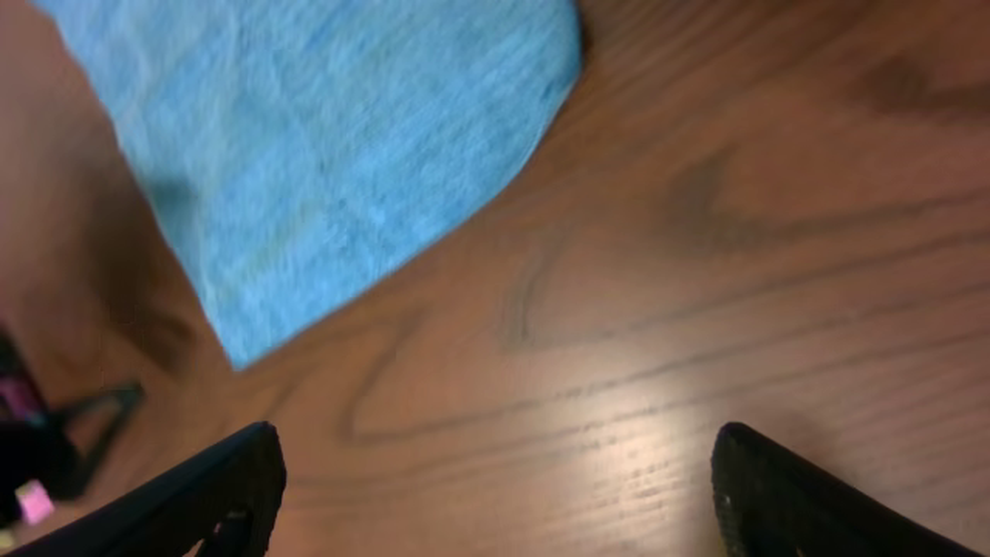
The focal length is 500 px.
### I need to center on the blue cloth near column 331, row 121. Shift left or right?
left

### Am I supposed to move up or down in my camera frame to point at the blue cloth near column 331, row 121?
up

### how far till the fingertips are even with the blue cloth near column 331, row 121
19.2 cm

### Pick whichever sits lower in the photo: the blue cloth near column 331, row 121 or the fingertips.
the fingertips

